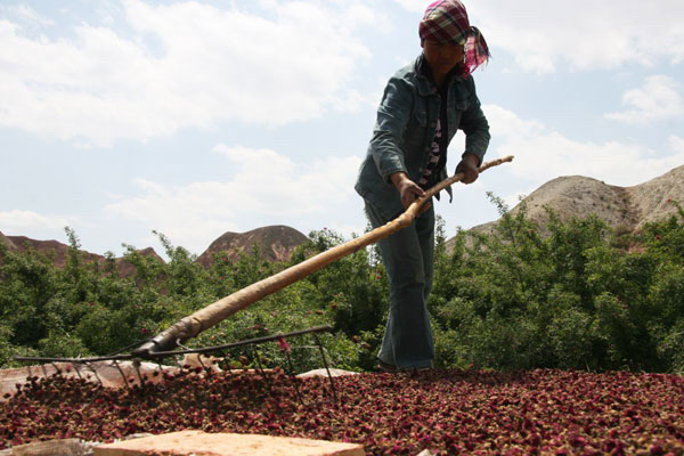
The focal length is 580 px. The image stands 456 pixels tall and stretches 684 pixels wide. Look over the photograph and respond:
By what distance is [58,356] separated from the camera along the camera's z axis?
5.65m

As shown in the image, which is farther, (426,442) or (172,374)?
(172,374)

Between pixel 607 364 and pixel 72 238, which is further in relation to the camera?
pixel 72 238

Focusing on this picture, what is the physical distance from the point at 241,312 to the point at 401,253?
83.0 inches

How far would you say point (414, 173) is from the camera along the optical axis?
14.4 ft

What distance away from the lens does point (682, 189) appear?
11375 mm

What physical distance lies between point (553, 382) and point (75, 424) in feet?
8.63

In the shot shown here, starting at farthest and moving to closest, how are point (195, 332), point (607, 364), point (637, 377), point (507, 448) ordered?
point (607, 364) > point (637, 377) > point (195, 332) > point (507, 448)

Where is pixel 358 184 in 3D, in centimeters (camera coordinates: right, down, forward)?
(13, -34, 444)

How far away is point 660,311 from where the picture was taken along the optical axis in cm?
452

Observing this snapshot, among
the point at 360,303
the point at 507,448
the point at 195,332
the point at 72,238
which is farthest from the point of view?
the point at 72,238

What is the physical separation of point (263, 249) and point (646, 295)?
982cm

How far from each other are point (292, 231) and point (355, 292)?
24.9ft

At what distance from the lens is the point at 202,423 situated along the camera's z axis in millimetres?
2695

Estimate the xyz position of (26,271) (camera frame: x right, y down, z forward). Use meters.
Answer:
(-4.46, 0.62, 8.20)

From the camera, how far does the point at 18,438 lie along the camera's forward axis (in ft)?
8.76

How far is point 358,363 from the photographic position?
6074 mm

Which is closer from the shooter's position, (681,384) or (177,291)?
(681,384)

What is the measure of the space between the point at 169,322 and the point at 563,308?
4.07 meters

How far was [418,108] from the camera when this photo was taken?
13.7 ft

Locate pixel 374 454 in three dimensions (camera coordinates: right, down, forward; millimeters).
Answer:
(128, 894, 2287)

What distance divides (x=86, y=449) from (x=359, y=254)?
17.9 feet

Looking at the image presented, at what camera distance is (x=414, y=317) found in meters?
4.25
